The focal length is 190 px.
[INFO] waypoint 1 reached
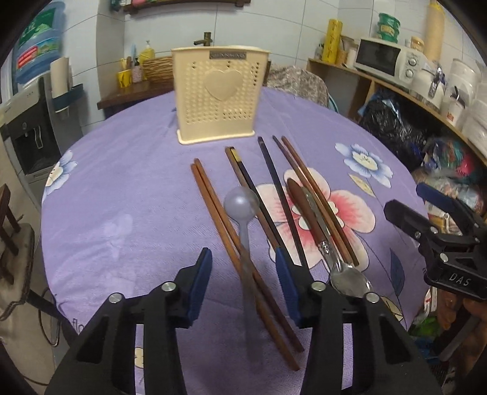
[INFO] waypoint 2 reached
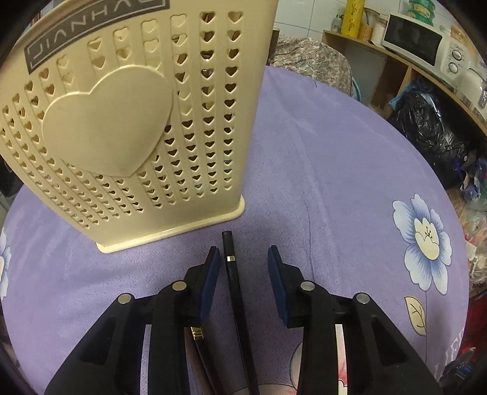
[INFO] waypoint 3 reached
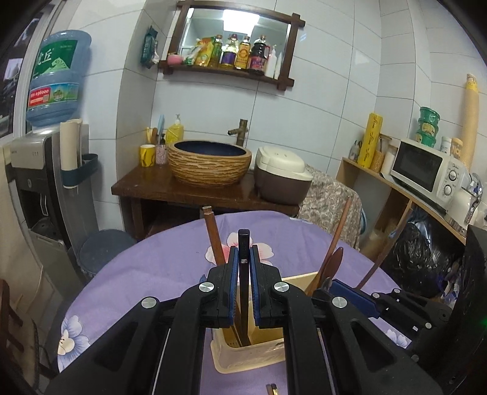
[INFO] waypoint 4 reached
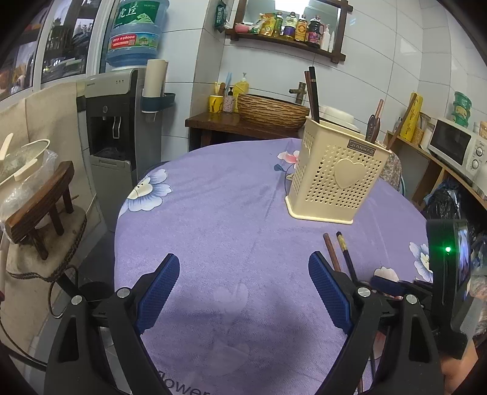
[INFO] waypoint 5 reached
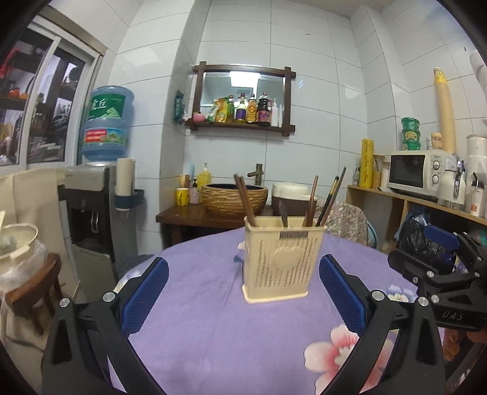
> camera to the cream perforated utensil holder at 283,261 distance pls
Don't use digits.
Twelve inches.
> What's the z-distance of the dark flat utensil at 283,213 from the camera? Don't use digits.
Thirteen inches.
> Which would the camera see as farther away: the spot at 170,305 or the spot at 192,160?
The spot at 192,160.
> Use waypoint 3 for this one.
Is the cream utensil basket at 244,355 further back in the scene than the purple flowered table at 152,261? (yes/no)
No.
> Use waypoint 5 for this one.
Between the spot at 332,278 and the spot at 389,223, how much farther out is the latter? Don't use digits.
Thirty-six inches.
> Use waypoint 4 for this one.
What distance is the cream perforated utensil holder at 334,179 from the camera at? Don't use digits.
Ten inches.
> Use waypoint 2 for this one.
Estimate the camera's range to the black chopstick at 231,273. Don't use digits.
Five inches.
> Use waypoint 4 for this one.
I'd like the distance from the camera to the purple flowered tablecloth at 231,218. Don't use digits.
Eleven inches.
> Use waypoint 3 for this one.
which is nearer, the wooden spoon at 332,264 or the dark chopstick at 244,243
The dark chopstick.
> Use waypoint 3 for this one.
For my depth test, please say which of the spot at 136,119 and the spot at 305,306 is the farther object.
The spot at 136,119.
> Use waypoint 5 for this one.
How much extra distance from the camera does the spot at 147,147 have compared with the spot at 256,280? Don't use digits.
Twenty-two inches.
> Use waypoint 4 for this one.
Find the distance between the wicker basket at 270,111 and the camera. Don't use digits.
Twenty-nine inches.
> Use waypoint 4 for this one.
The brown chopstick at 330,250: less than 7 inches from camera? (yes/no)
No.
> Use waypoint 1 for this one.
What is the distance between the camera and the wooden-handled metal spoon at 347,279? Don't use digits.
Five inches.
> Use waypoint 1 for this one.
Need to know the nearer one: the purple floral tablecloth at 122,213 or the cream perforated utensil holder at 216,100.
The purple floral tablecloth.
